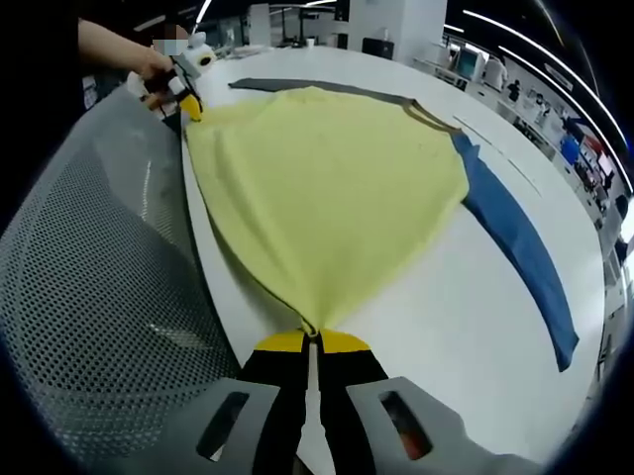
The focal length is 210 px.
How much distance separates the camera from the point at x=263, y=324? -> 13.1 centimeters
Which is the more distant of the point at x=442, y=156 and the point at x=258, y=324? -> the point at x=442, y=156
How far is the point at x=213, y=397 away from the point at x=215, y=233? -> 14.8 centimeters
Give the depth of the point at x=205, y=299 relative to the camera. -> 14.4 centimeters
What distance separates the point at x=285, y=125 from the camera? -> 27.1 centimeters
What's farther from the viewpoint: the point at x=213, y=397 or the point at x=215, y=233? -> the point at x=215, y=233
